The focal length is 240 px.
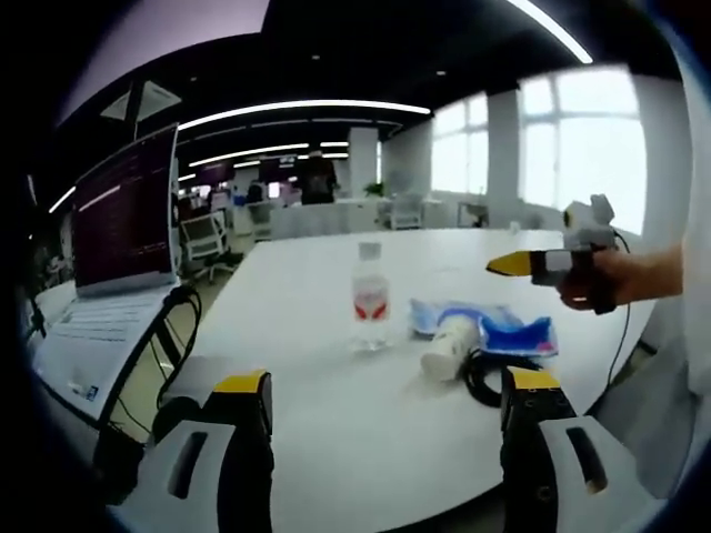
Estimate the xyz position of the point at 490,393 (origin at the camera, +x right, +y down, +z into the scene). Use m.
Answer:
(0.148, 0.161, 0.263)

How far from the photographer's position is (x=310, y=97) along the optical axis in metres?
3.21

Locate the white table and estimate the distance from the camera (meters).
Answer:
[334, 422], 0.241 meters

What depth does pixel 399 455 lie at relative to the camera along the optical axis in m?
0.20

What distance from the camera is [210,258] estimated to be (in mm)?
2614

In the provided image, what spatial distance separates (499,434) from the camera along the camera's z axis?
207 millimetres

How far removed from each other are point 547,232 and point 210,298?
328.1 cm

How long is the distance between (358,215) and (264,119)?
3.33 metres

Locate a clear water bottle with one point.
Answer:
(370, 313)

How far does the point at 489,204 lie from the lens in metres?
3.09

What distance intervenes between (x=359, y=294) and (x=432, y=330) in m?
0.16

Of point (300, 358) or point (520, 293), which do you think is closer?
point (300, 358)

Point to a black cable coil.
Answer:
[487,380]

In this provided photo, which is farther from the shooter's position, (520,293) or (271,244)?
(271,244)

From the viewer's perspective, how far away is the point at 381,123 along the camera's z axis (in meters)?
5.16

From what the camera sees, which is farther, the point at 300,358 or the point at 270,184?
the point at 270,184

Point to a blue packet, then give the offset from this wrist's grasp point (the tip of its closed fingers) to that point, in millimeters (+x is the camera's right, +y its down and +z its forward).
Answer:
(493, 330), offset (185, 40, 216)

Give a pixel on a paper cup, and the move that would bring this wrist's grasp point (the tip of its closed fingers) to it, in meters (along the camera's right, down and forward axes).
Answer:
[449, 353], offset (0.093, 0.054, 0.163)

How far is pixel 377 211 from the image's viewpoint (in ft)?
11.29

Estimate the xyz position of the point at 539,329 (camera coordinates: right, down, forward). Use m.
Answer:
(0.260, 0.090, 0.314)

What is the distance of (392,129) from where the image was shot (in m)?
5.45

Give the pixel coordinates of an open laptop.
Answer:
(116, 240)

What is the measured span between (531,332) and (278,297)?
54.9 centimetres
